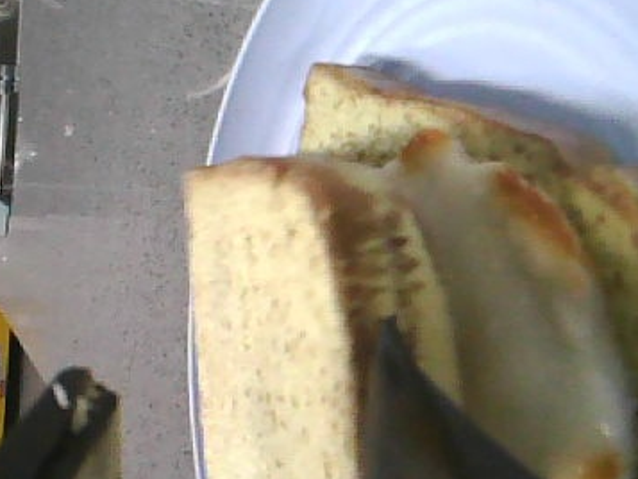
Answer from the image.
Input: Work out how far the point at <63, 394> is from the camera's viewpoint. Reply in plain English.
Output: It's roughly 4.0 inches from the lens.
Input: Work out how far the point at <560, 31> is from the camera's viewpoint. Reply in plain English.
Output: It's roughly 7.4 inches from the lens.
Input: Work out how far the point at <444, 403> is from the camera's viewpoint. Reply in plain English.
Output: It's roughly 4.0 inches from the lens.
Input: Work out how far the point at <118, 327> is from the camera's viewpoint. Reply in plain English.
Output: It's roughly 18.8 inches from the lens.
